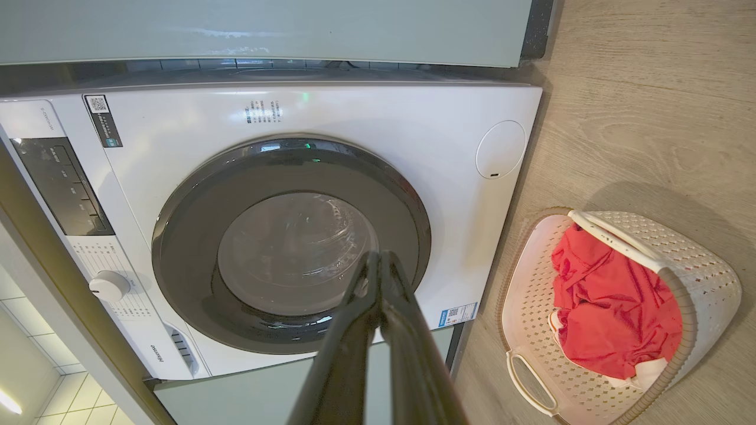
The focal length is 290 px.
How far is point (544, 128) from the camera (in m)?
0.57
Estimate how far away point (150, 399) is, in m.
0.64
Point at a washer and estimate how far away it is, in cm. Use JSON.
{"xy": [221, 180], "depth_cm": 41.1}
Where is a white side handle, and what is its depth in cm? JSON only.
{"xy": [626, 244], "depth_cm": 29.7}
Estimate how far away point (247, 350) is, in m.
0.59
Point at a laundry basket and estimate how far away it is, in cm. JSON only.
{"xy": [592, 403], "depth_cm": 40.5}
